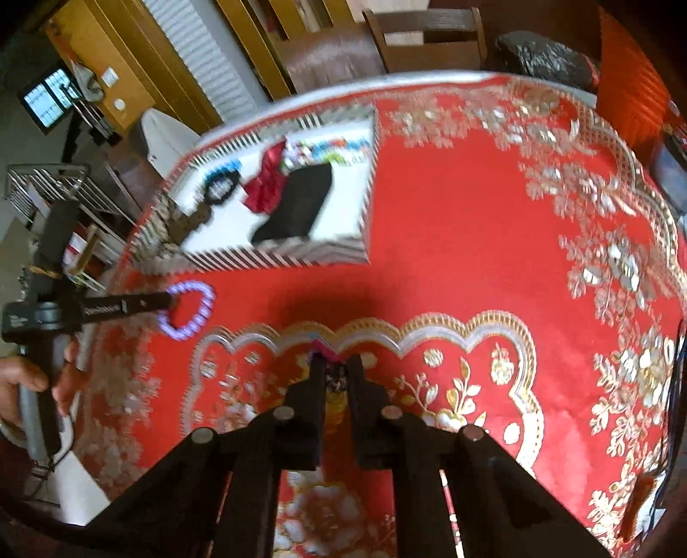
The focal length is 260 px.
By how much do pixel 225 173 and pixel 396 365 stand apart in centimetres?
34.6

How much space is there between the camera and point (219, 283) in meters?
0.25

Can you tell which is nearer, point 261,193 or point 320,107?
point 261,193

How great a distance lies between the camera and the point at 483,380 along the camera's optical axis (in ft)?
0.46

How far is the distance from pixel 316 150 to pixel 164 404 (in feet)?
1.13

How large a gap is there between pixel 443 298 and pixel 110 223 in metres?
2.62

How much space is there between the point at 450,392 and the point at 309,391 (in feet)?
0.32

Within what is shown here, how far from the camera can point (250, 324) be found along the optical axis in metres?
0.21

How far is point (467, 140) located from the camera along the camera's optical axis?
0.797 ft

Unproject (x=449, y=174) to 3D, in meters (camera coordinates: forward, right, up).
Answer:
(0.225, 0.118, 0.119)

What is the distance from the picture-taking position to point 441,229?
7.84 inches

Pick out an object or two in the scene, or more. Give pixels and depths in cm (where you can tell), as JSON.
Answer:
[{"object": "striped tray", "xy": [301, 256], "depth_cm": 20.9}, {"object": "red embroidered cloth", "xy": [472, 215], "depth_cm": 19.6}, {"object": "bracelet", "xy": [193, 309]}]

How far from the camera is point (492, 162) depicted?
21.7cm

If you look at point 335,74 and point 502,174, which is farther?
point 335,74

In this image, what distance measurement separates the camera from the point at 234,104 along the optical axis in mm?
886

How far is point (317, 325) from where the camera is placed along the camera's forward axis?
19.5cm

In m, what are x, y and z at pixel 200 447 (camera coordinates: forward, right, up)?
(0.060, -0.038, -0.045)

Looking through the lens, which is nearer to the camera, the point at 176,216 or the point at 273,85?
the point at 176,216
